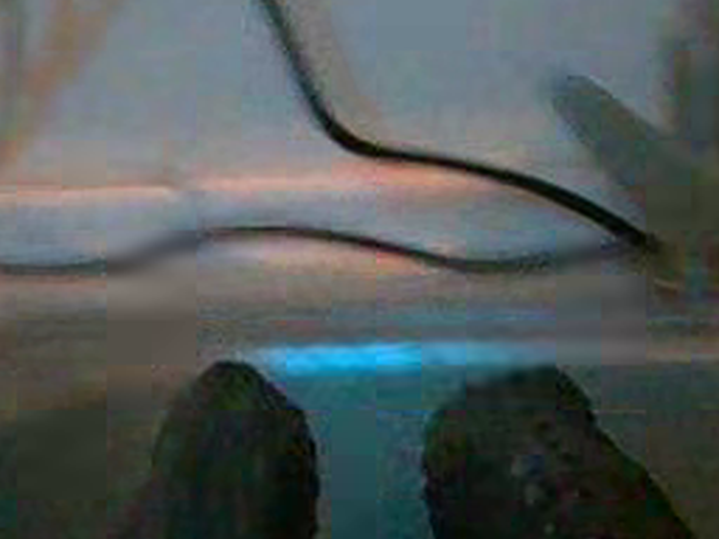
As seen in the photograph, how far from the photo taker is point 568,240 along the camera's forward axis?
432mm

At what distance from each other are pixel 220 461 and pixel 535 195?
14.17 inches

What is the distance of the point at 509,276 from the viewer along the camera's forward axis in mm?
430

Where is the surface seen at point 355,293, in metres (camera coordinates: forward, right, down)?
(0.425, -0.002, 0.010)

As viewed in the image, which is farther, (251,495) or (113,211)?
(113,211)

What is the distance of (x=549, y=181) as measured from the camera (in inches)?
16.86

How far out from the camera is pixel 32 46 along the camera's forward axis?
1.534ft

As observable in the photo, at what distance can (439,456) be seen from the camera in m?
0.095

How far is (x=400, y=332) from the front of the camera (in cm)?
38.8

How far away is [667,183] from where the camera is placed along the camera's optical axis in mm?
359

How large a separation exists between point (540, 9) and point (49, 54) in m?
0.201

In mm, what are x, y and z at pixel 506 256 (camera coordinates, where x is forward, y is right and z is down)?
(437, 56, -4)

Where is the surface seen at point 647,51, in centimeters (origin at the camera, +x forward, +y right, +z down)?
(41.3, 10.2, -7.7)

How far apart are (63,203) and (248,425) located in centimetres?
40.9

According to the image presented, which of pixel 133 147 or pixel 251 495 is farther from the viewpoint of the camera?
pixel 133 147

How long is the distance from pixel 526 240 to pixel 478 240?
0.060ft

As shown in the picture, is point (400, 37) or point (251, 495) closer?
point (251, 495)

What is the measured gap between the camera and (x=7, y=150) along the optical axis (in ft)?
1.594

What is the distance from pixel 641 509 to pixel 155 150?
0.418 meters

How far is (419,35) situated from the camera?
0.430 metres

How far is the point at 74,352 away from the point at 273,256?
102 millimetres
